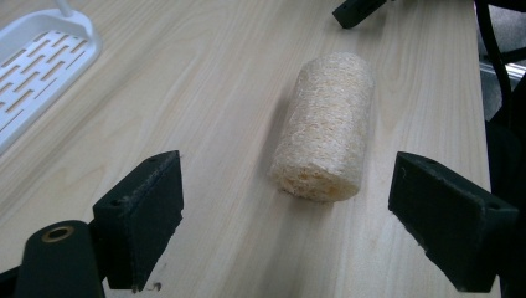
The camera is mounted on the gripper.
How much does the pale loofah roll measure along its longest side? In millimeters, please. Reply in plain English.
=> The maximum extent of the pale loofah roll is roughly 87 mm.
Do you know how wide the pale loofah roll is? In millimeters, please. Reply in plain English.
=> Edge to edge, the pale loofah roll spans 43 mm.
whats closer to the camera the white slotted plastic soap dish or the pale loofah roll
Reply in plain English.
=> Between the white slotted plastic soap dish and the pale loofah roll, the lens is nearest to the pale loofah roll.
